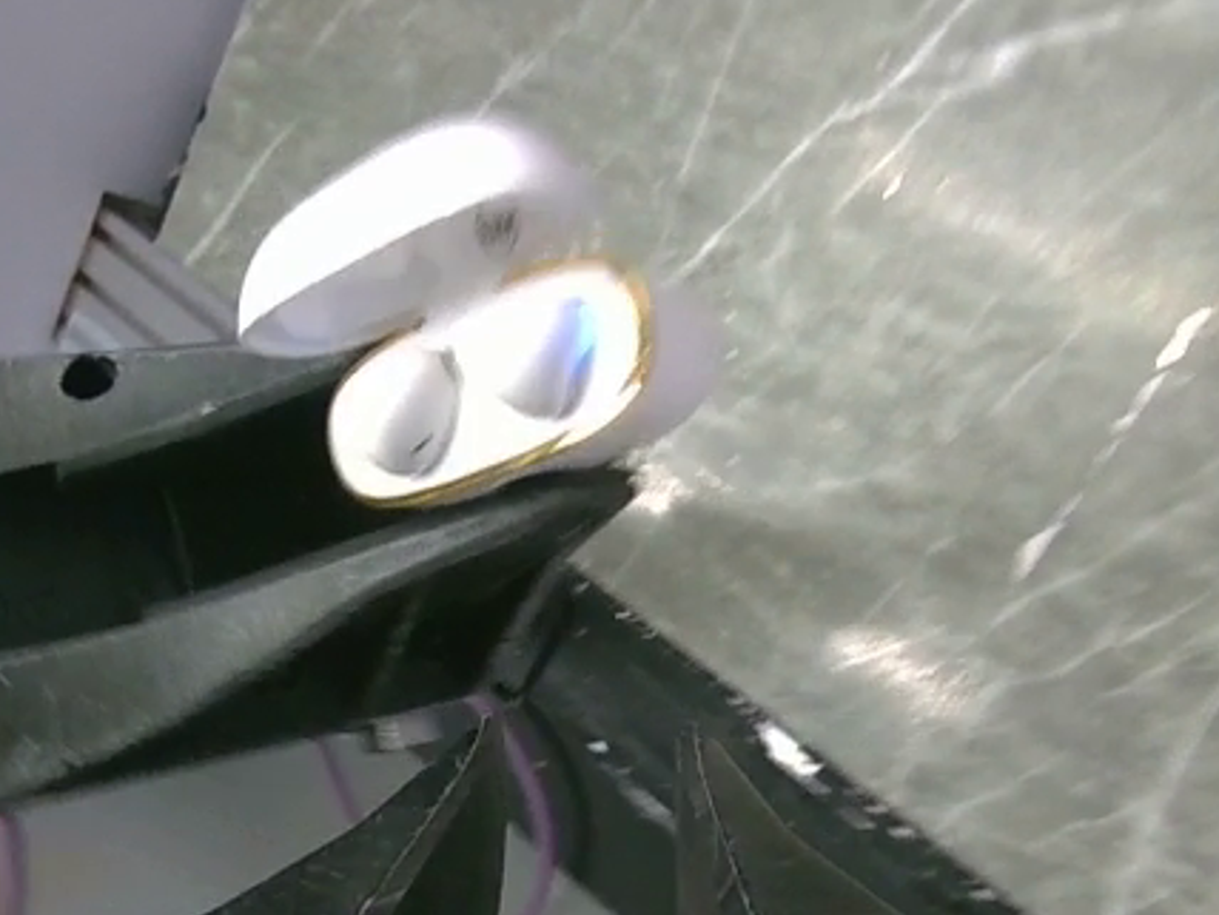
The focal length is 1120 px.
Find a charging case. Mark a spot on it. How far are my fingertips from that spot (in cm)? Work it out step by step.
Where the fingertips would meet: pixel (584, 757), depth: about 14.9 cm
Charging case: pixel (531, 354), depth: about 14.3 cm
Ahead = object depth - fingertip depth = 14.3 - 14.9 = -0.6 cm
Right of the fingertips: about -0.7 cm
Down from the fingertips: about -5.2 cm
Distance = sqrt(ahead^2 + right^2 + down^2) = sqrt((-0.6)^2 + (-0.7)^2 + (-5.2)^2) = 5.3 cm
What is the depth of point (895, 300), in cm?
43.9
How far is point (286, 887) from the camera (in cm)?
9.3
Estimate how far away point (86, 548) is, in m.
0.195
